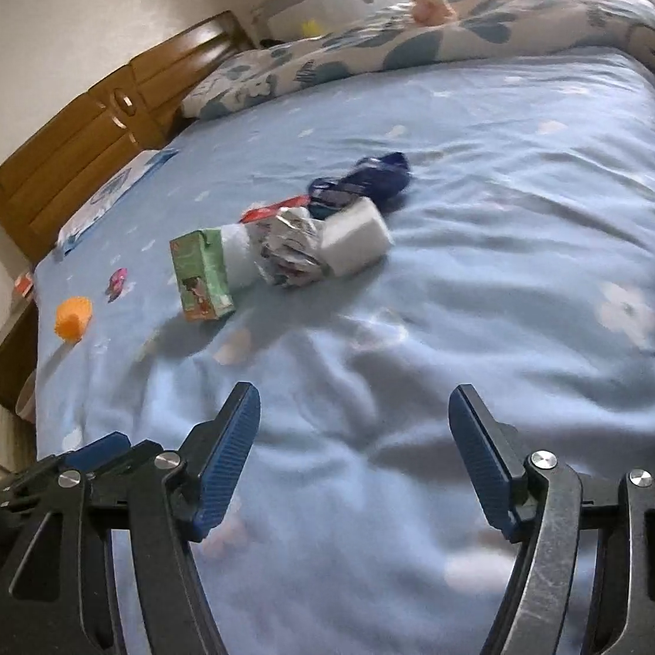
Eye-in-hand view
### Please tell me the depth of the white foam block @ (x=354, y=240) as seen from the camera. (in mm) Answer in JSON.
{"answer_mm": 258}

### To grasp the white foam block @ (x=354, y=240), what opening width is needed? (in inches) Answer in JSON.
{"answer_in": 2.0}

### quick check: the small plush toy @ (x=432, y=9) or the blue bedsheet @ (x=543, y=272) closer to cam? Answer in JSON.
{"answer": "blue bedsheet"}

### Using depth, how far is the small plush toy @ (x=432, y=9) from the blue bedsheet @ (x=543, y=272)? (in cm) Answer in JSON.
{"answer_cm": 100.0}

